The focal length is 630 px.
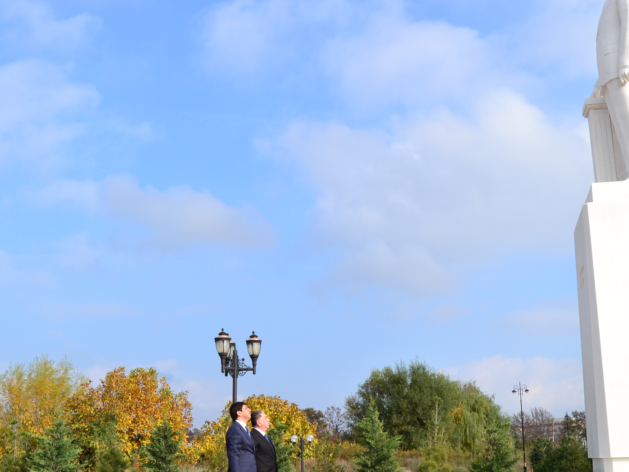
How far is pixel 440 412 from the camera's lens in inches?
1444

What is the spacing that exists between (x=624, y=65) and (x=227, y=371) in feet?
30.8

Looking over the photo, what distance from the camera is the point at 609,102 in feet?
21.1

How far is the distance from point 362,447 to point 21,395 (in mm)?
22085

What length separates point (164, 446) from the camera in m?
20.6

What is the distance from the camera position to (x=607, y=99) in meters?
6.46

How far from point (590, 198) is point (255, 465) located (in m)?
4.28

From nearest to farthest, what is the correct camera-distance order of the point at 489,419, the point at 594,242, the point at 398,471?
the point at 594,242 < the point at 398,471 < the point at 489,419

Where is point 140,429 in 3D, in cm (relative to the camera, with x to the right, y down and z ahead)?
(-826, 923, 3021)

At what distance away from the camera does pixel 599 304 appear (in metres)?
5.62

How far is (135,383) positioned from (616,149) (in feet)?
94.8

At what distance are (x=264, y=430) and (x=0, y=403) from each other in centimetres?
3606

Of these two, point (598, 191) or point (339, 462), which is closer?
point (598, 191)

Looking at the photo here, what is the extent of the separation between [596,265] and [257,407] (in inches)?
1097

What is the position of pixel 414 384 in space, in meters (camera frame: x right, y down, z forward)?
(6.12, 9.12, 38.12)

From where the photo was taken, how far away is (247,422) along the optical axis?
6546 millimetres

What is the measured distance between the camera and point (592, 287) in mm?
5746

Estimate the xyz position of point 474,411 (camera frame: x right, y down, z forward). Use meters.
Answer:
(9.47, 10.36, 36.46)

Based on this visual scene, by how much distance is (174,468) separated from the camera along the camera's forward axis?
20.5m

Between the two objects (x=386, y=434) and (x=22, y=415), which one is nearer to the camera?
(x=386, y=434)

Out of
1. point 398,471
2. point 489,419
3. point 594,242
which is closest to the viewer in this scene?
point 594,242

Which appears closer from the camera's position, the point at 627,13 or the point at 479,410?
the point at 627,13

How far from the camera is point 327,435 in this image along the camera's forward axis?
43832mm
